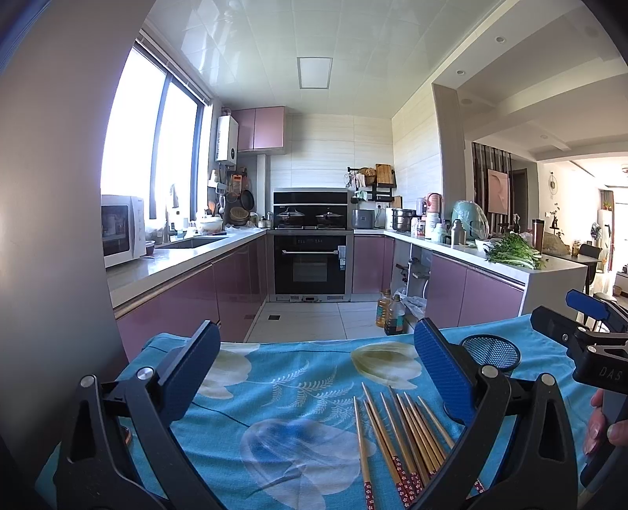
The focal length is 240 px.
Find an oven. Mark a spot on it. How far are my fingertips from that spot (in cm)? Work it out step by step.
Where the fingertips would meet: pixel (316, 316), depth ≈ 13.1 cm
Oven: pixel (310, 266), depth ≈ 255.9 cm
Ahead = object depth − fingertip depth = 255.9 − 13.1 = 242.8 cm
Right of the fingertips ≈ -6.4 cm
Down from the fingertips ≈ 10.2 cm
Total distance = √(ahead² + right² + down²) = √(242.8² + (-6.4)² + 10.2²) = 243.1 cm
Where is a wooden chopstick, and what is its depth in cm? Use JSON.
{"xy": [360, 441], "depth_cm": 21.4}
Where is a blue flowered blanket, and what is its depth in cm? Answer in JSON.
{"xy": [267, 429], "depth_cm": 23.4}
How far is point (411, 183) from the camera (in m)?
2.46
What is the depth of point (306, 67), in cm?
168.7
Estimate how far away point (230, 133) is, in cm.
232.6
